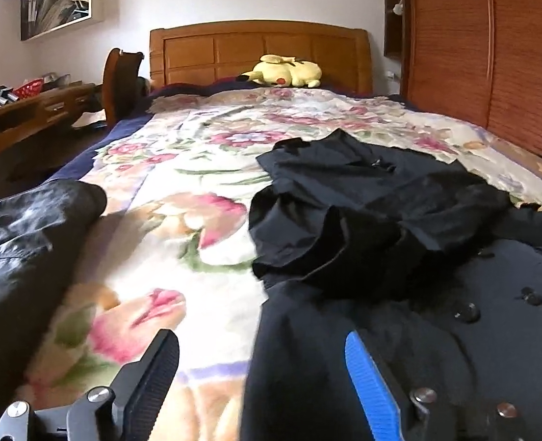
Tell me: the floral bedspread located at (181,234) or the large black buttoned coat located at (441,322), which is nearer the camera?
The large black buttoned coat
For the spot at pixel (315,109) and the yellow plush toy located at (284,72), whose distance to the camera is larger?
The yellow plush toy located at (284,72)
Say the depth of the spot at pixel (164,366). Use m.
0.090 m
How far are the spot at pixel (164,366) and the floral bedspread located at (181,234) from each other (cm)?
24.4 cm
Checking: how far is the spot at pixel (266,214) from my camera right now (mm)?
345 mm
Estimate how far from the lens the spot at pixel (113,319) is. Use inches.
8.0 in
